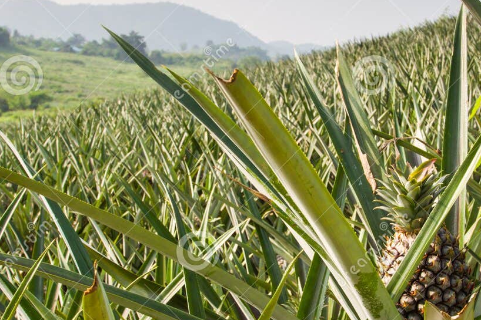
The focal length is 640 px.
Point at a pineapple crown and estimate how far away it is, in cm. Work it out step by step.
Pixel: (410, 195)
Endpoints: (389, 221), (434, 161)
Apparent size = sqrt((434 - 389)^2 + (221 - 161)^2) = 75 px
Real size: about 10.2 cm
Distance = focal length * real size / apparent size = 640 * 10.2 / 75 = 87.0 cm
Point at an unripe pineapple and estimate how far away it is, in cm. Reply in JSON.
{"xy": [438, 258], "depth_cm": 85.0}
